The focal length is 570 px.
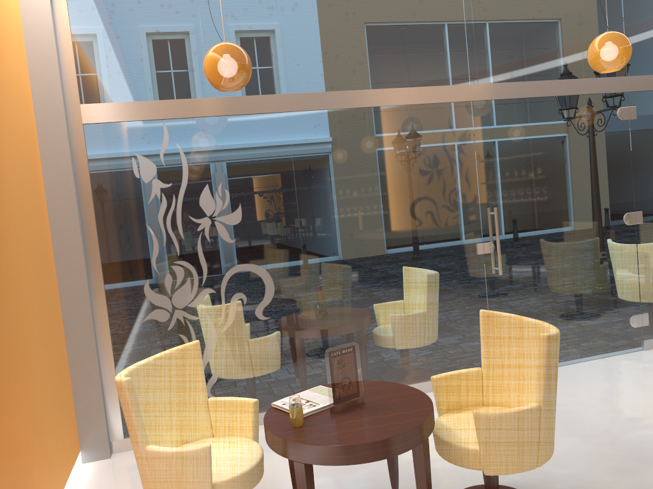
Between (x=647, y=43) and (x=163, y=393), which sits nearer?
(x=163, y=393)

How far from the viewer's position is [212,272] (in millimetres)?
4452

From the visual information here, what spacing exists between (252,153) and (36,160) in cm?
154

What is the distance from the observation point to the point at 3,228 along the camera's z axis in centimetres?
300

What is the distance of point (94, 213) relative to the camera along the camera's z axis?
4.20 metres

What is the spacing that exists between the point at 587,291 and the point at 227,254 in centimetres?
337

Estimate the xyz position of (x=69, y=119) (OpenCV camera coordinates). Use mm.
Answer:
(-1881, -916, 4134)

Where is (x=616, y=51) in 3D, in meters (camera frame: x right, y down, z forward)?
(2.07, -1.37, 4.03)

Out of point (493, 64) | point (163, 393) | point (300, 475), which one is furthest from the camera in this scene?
point (493, 64)

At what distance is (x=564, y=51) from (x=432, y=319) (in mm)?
2719

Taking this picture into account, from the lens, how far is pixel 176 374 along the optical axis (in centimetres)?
323

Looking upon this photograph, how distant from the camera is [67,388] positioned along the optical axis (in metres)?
4.01

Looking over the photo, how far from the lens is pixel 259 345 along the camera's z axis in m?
4.57

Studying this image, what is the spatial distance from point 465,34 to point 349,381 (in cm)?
339

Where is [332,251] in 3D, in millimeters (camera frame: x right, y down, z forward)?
(50, 61, 4687)

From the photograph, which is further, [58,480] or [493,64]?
[493,64]

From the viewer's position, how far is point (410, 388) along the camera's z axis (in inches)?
123

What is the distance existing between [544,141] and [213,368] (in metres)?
3.52

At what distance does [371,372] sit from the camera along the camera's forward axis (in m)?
4.82

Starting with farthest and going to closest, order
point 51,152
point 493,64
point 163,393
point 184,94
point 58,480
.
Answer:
point 493,64 → point 184,94 → point 51,152 → point 58,480 → point 163,393

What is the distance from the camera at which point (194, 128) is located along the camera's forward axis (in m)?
4.36

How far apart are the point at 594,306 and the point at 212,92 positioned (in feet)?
13.0

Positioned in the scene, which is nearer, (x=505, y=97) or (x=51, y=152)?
(x=51, y=152)
